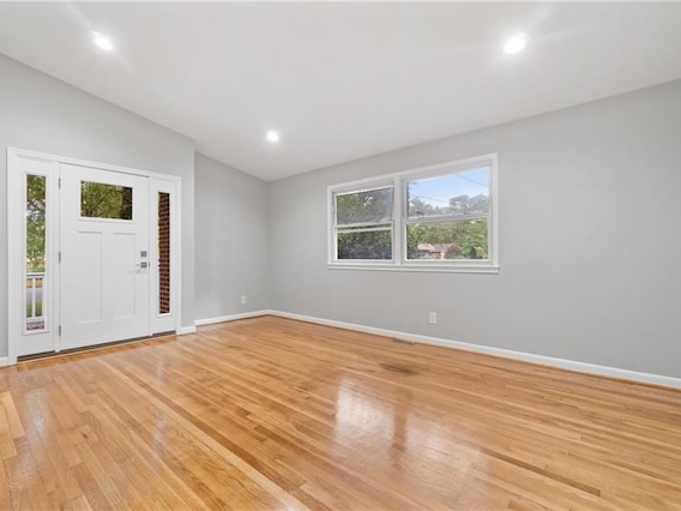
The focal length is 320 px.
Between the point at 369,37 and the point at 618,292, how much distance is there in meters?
3.08

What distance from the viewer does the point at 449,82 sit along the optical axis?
9.93ft

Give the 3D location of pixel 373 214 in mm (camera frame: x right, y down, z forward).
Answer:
(480, -620, 4858)

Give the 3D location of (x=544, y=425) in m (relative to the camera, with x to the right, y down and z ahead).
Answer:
(1.32, 1.10, 2.17)

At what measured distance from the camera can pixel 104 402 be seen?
234cm

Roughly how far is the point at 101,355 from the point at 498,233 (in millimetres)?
4640

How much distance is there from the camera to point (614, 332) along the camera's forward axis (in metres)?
3.03

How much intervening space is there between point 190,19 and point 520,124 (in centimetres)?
331

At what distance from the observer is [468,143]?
384 centimetres

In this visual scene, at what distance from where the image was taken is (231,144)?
187 inches

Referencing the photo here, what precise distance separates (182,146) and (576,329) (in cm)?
527

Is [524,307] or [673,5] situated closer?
[673,5]

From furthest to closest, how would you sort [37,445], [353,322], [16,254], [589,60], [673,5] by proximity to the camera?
[353,322]
[16,254]
[589,60]
[673,5]
[37,445]

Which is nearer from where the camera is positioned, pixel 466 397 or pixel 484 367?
pixel 466 397

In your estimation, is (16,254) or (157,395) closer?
(157,395)

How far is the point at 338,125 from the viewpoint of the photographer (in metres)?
3.99

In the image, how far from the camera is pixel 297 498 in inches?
57.0

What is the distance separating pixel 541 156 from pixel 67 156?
5194mm

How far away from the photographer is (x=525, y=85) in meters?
3.00

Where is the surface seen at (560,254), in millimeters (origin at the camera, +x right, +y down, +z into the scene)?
(2148, -6, 3283)

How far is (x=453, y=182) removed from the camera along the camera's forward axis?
4.04 metres

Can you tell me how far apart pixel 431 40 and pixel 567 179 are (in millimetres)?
1897

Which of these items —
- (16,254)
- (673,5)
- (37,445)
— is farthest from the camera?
(16,254)
